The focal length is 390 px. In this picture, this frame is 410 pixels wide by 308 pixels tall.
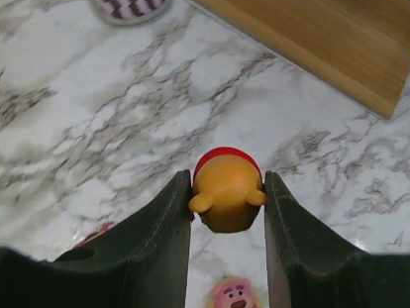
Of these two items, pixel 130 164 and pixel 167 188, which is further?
pixel 130 164

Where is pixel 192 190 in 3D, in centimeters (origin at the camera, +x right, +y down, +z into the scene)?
(-0.4, 1.2, 13.3)

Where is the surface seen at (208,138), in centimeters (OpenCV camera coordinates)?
(0.4, -1.8, 43.1)

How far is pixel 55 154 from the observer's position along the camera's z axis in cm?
40.6

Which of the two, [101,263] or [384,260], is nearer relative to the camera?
[384,260]

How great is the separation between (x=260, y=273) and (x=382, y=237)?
150 millimetres

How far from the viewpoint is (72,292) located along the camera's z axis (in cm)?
4.8

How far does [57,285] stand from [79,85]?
1.339 ft

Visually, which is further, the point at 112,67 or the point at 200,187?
the point at 112,67

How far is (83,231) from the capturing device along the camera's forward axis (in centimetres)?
39.0

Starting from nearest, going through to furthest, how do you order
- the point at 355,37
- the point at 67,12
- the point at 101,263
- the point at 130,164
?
the point at 101,263 → the point at 130,164 → the point at 67,12 → the point at 355,37

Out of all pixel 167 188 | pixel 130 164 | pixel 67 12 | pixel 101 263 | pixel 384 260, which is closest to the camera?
pixel 384 260

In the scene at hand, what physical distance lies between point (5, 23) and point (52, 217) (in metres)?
0.219

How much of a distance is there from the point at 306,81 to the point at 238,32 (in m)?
0.104

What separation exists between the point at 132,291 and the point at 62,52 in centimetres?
41.9

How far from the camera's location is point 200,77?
0.448 metres

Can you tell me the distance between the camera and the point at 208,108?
1.443ft

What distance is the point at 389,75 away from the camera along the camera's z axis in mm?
471

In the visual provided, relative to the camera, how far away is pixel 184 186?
0.421ft

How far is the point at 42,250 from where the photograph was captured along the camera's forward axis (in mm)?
381

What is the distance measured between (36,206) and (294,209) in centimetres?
34.4

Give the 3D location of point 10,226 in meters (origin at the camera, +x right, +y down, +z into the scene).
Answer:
(-0.180, 0.066, 0.383)

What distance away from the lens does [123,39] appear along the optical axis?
44.8 cm
